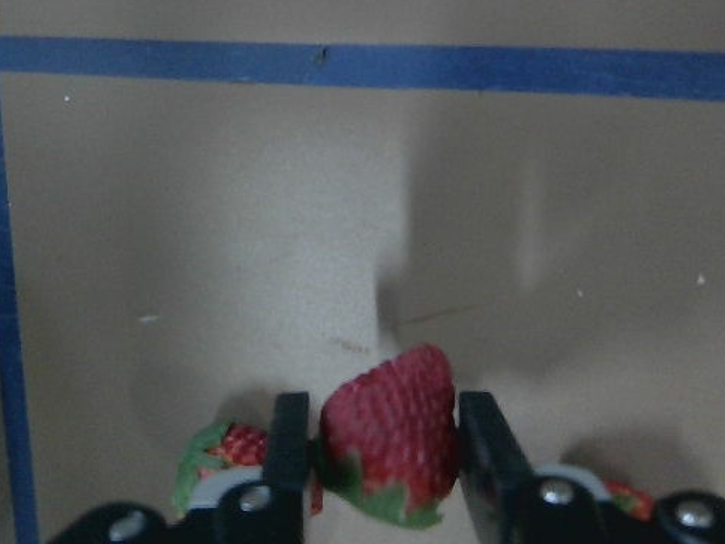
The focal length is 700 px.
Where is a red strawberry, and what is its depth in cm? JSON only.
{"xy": [389, 435], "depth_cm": 13.8}
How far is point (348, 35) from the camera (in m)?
0.162
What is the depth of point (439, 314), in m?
0.170
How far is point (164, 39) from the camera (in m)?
0.176
